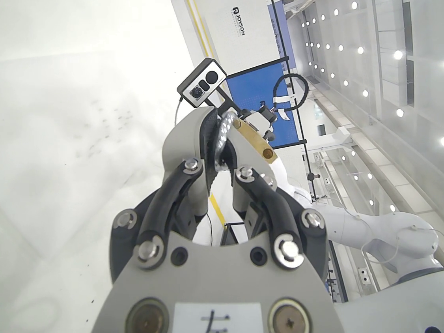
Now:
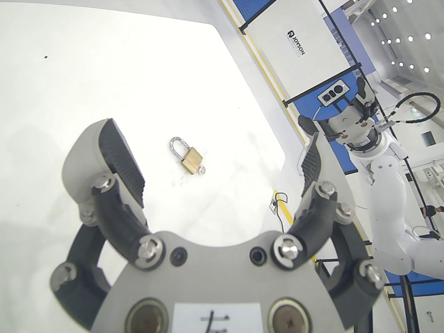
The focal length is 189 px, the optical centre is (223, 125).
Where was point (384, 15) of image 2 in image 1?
[313, 20]
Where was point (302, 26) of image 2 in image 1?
[247, 6]
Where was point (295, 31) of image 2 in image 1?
[239, 9]
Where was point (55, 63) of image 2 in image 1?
out of view
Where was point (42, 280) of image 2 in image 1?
out of view
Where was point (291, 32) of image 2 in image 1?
[236, 9]
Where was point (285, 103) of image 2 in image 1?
hidden
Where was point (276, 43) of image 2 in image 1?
[219, 17]
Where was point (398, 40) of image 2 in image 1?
[318, 45]
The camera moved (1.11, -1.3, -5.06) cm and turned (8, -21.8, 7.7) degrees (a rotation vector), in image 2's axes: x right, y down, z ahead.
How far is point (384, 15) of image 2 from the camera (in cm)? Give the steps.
Match in image 1: (313, 20)
Lens distortion: too large to triangulate
Depth ≈ 525.2 cm
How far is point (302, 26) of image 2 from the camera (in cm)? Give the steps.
Match in image 1: (247, 6)
Lens distortion: small
With the camera's turn undone = (247, 6) rotated by (-8, 21.8, -7.7) degrees = (306, 23)
Parallax in x = 306 − 302 = 4 px, too small to triangulate
Depth ≈ 258.5 cm
